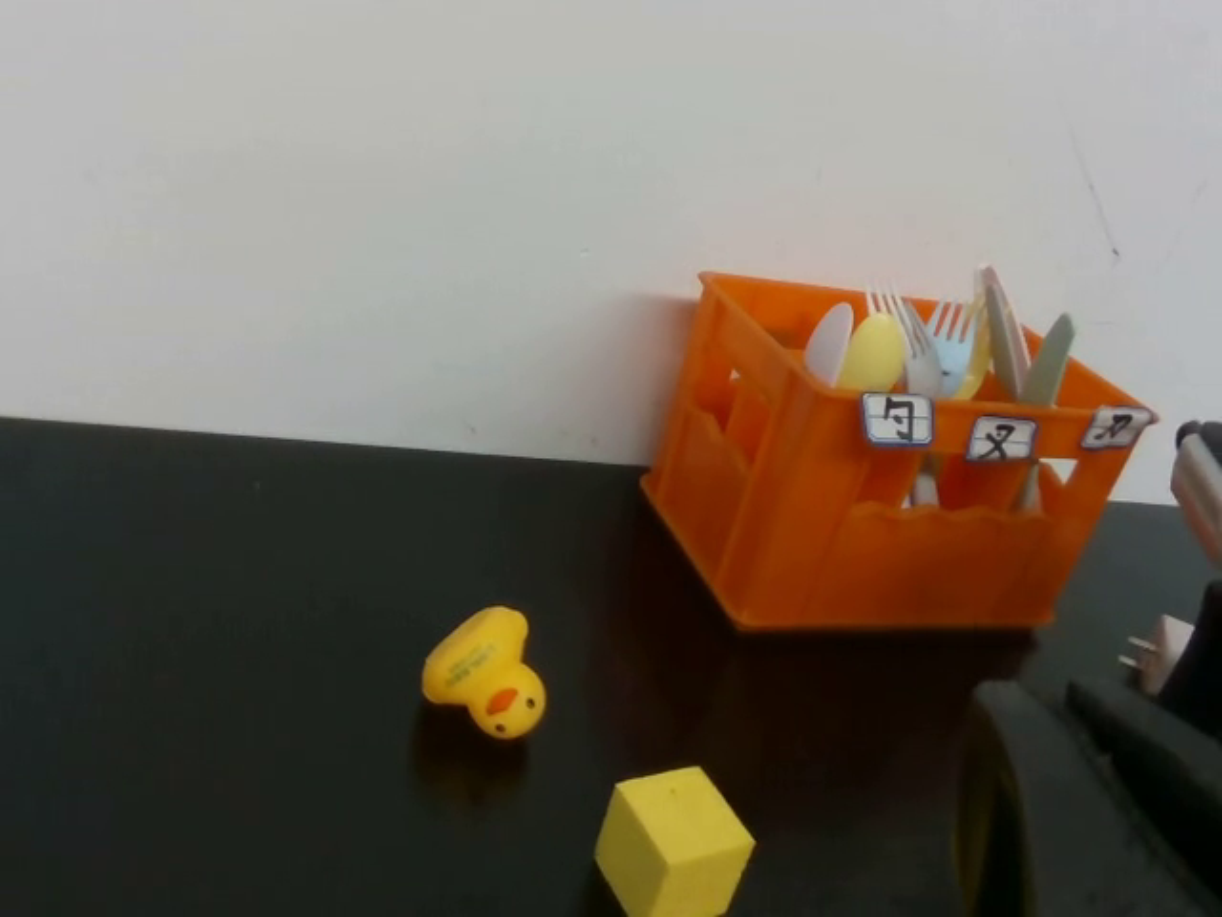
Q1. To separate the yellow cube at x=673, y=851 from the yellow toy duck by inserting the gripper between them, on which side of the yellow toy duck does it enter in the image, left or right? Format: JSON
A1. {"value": "right"}

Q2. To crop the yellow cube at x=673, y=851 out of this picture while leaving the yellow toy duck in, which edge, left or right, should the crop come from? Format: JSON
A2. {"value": "right"}

